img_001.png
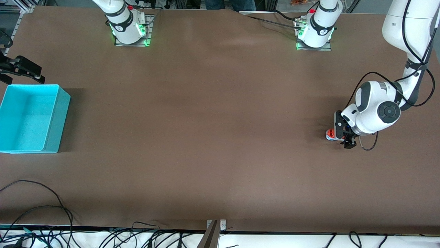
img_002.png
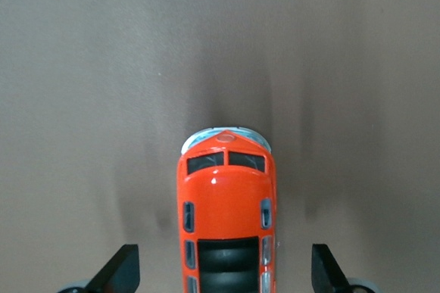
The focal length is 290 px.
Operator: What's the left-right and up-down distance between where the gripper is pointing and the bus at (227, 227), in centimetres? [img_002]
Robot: Pointing the fingers straight at the bus at (227, 227) calls for a shift of 0.3 centimeters to the right and 2.7 centimeters up.
